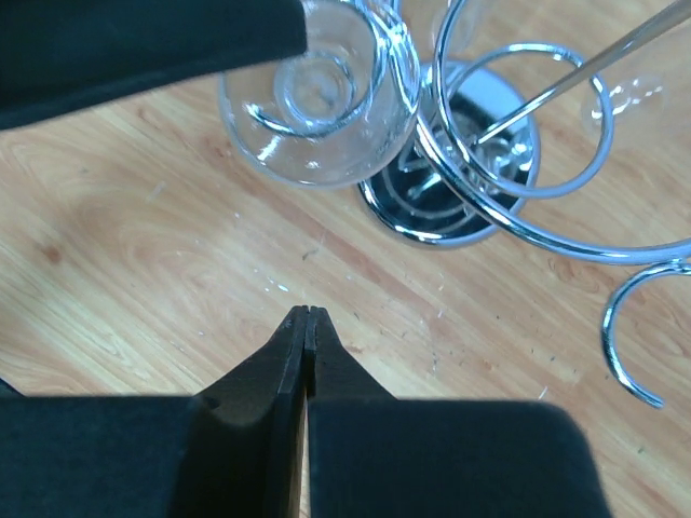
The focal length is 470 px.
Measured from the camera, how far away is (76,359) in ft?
1.262

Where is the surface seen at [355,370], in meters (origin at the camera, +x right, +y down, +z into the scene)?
(0.002, 0.022, 0.093)

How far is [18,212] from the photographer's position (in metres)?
0.379

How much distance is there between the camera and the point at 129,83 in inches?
3.90

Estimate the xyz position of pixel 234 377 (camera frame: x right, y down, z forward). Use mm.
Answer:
(-21, 23, 89)

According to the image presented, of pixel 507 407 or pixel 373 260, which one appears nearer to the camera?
pixel 507 407

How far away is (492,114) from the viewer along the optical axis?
14.08 inches

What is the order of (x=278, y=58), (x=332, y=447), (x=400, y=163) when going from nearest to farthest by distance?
(x=332, y=447), (x=278, y=58), (x=400, y=163)

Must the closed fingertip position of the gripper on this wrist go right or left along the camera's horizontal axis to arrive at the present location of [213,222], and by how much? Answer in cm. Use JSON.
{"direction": "left", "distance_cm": 9.7}

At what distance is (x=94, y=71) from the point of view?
9.6 cm

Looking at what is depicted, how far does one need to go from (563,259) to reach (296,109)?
313mm

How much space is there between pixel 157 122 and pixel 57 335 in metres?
0.199

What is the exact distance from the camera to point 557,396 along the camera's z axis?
38.2 cm

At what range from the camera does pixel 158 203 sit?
0.377 metres

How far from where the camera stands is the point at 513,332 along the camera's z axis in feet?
1.245

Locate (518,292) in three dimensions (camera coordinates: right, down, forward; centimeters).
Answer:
(13.9, 2.7, 37.8)

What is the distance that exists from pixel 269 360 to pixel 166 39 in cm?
7.3

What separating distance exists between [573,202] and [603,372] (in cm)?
14.0

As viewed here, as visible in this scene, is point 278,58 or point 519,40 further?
point 519,40

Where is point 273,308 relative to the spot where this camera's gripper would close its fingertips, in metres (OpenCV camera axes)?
(-0.048, 0.022, 0.232)

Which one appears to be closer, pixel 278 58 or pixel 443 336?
pixel 278 58

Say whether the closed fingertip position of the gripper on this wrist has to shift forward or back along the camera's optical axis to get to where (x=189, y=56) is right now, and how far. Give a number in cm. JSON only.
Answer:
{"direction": "back", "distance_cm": 4.7}

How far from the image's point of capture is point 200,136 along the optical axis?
374mm

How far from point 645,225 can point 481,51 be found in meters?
0.189

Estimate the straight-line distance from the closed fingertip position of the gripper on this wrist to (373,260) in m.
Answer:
0.232

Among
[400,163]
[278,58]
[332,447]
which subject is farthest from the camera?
[400,163]

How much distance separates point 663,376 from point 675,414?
0.109 feet
